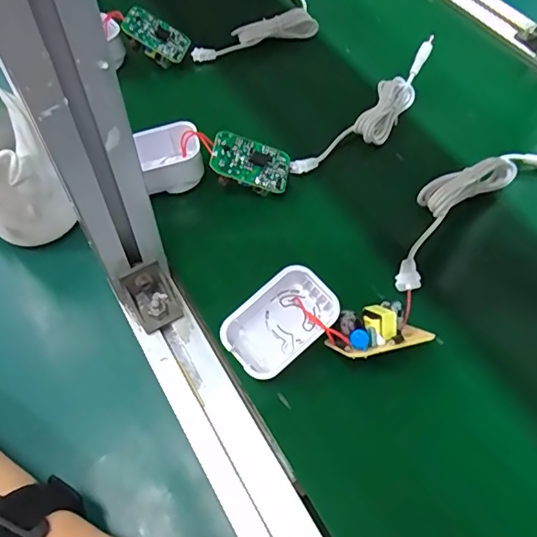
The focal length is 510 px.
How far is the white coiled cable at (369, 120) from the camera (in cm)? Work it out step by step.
Edges: (289, 171), (433, 40)
True size: about 16.6 cm
Apparent size = sqrt((433 - 289)^2 + (171 - 40)^2) = 195 px
Distance from the camera = focal length * true size / apparent size = 510 * 16.6 / 195 = 43.4 cm
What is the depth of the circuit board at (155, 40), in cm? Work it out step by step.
Edges: (124, 18), (184, 57)
True size: about 6.9 cm
Apparent size = sqrt((184 - 124)^2 + (57 - 18)^2) = 72 px
Distance from the camera = focal length * true size / apparent size = 510 * 6.9 / 72 = 48.9 cm
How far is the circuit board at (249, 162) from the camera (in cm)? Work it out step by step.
Edges: (211, 150), (288, 177)
True size: about 6.3 cm
Apparent size = sqrt((288 - 211)^2 + (177 - 150)^2) = 82 px
Distance from the camera = focal length * true size / apparent size = 510 * 6.3 / 82 = 39.2 cm
